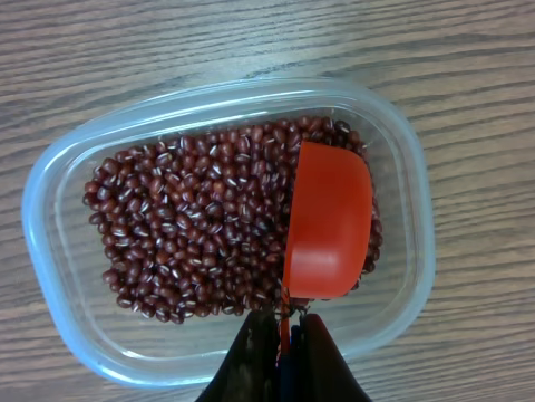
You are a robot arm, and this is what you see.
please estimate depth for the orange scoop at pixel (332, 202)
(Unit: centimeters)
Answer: 12.7 cm
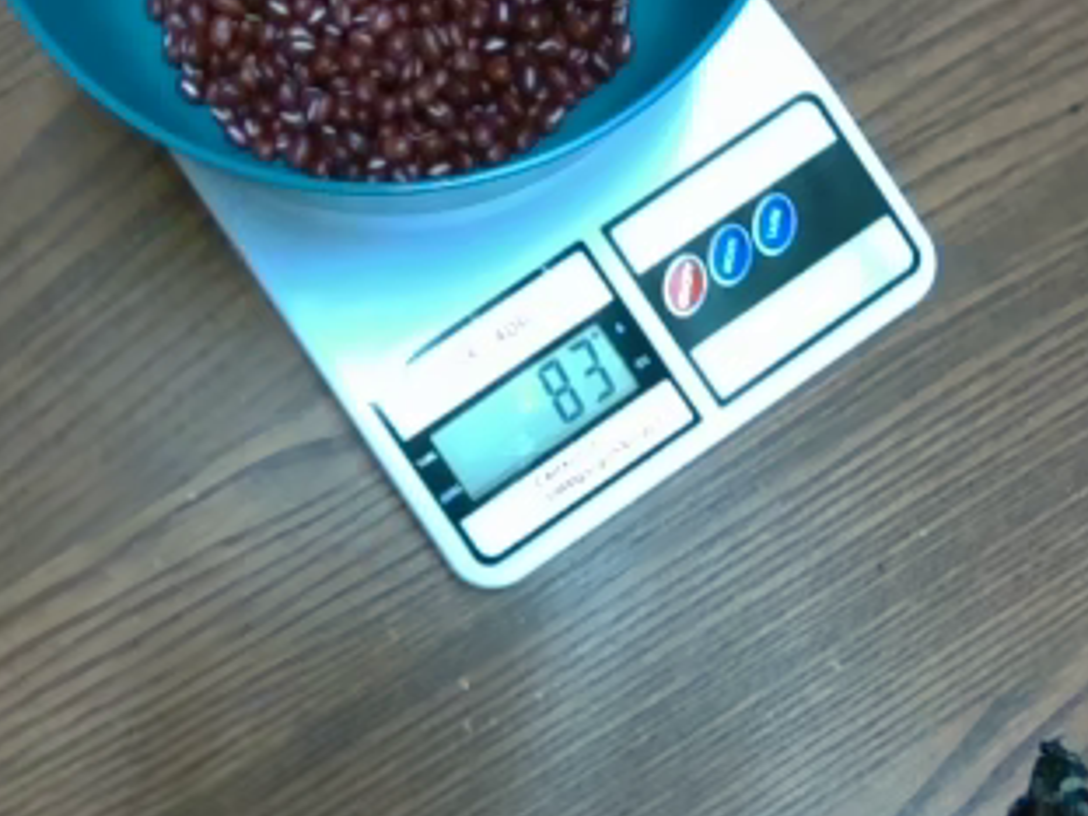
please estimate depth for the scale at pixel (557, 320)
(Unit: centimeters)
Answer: 29.0 cm
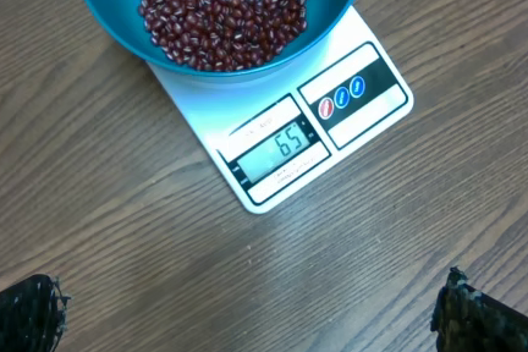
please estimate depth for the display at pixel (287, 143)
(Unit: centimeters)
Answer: 29.0 cm
